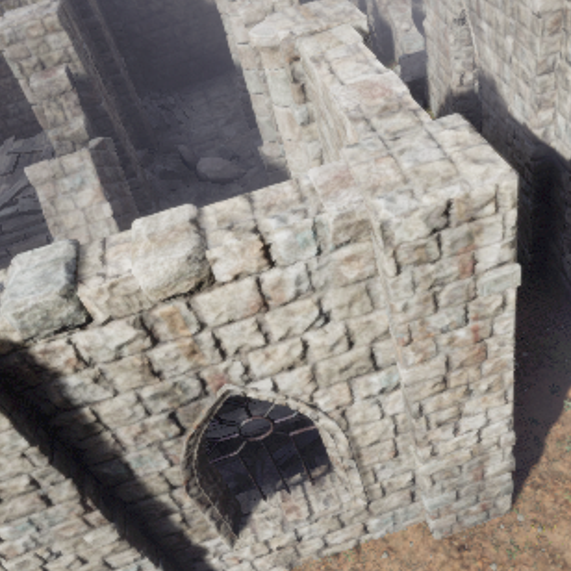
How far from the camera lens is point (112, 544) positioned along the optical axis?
23.8 ft

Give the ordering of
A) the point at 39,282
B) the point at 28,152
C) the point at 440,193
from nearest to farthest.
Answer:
the point at 440,193 → the point at 39,282 → the point at 28,152

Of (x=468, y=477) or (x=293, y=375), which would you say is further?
(x=468, y=477)

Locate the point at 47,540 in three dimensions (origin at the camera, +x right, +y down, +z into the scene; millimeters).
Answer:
(-2672, 2903, 6928)

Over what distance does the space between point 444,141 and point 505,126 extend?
8.58 metres

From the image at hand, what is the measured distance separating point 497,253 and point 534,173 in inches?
260

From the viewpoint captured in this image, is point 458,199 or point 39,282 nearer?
point 458,199

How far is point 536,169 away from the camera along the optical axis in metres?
11.1

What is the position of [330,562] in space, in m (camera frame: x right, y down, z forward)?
(0.76, 4.40, 9.33)

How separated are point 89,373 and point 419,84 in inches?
655

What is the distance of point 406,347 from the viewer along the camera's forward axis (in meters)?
6.05

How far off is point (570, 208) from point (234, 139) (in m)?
12.1

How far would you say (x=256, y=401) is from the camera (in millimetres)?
11041

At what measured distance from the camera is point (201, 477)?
7530mm

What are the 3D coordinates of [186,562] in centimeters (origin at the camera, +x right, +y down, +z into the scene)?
(-139, 400, 862)

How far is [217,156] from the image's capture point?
18.8 metres

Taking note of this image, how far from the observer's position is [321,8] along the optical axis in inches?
361

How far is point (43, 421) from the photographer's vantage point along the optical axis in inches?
245

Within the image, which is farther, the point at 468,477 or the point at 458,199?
the point at 468,477

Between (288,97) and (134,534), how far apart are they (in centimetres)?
667

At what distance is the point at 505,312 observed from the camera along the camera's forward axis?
19.8ft

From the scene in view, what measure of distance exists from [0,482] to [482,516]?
6.73 meters

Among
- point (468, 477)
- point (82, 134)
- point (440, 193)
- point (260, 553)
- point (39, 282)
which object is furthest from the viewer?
point (82, 134)
